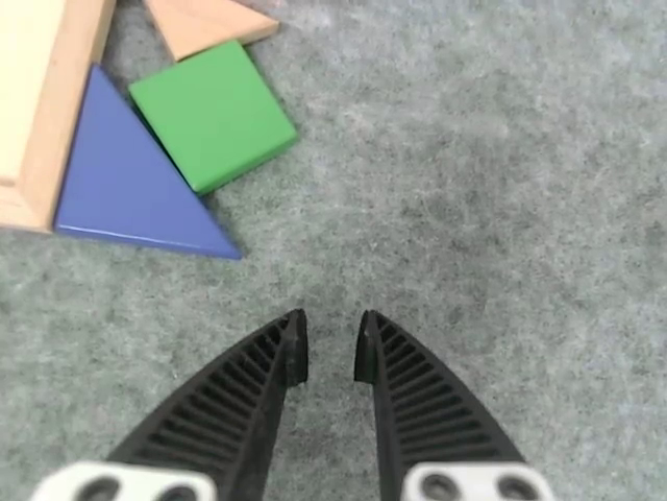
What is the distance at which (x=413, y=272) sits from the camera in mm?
156

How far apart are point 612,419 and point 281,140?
0.487ft

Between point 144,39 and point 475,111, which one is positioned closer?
point 144,39

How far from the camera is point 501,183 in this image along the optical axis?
0.548 ft

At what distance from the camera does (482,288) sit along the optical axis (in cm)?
16.1

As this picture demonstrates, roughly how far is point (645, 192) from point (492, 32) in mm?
85

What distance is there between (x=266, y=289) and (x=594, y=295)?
0.12 metres

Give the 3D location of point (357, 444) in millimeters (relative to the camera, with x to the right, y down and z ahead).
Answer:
(4, 58, 142)

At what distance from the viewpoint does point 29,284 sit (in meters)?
0.13

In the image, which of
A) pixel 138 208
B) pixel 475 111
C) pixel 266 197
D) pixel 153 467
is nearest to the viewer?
pixel 153 467

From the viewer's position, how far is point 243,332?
141 mm

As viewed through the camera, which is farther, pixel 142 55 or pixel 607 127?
pixel 607 127

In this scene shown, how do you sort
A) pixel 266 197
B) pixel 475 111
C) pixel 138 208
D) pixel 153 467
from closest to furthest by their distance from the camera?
1. pixel 153 467
2. pixel 138 208
3. pixel 266 197
4. pixel 475 111

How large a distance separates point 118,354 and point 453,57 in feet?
0.48

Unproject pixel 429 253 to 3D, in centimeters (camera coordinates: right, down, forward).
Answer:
(2.9, 0.1, 15.8)

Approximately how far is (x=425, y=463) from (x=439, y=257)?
9.1 centimetres

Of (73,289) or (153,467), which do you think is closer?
(153,467)

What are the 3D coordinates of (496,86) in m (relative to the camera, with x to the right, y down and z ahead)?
(0.055, -0.060, 0.171)

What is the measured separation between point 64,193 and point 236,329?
2.32 inches

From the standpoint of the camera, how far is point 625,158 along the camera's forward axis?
0.18 meters

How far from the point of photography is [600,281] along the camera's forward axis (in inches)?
6.77

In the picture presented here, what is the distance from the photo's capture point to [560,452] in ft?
0.53

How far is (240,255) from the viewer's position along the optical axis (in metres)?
0.14
